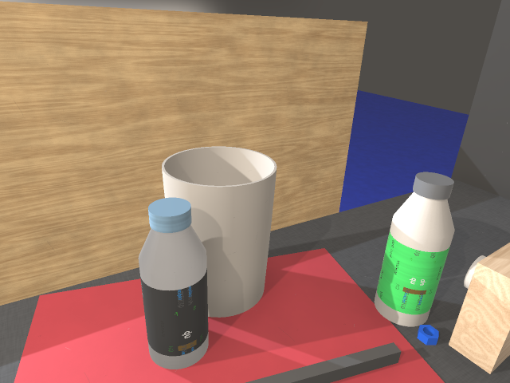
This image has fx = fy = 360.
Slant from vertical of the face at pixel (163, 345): 0 deg
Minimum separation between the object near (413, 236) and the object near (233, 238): 11.0 centimeters
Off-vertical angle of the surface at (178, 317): 0 deg
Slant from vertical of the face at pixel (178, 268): 25 deg
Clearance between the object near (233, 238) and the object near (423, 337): 15.0 centimeters
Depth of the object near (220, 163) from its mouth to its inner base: 13.4 centimeters
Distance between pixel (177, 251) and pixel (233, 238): 6.5 centimeters
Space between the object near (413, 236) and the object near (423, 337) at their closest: 0.5 centimeters
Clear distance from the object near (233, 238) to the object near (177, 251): 0.9 centimeters
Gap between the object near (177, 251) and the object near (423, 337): 19.0 centimeters
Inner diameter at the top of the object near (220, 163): 9.9 centimeters
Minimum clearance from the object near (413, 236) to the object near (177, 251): 17.0 centimeters
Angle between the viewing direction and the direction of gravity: 65 deg
